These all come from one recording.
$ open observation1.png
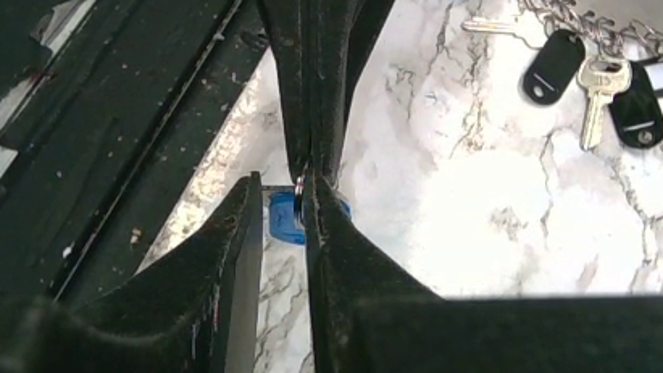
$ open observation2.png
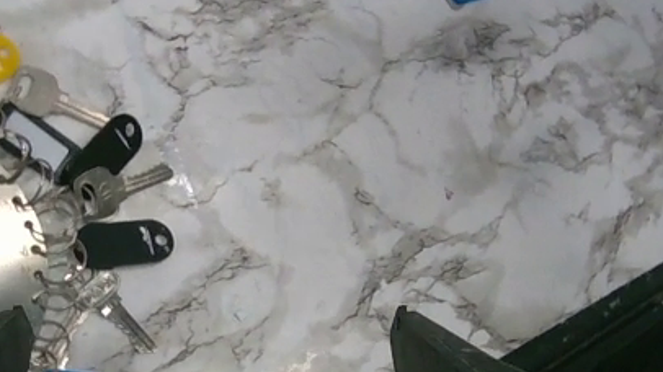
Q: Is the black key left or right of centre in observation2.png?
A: left
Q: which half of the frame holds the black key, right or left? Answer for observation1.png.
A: right
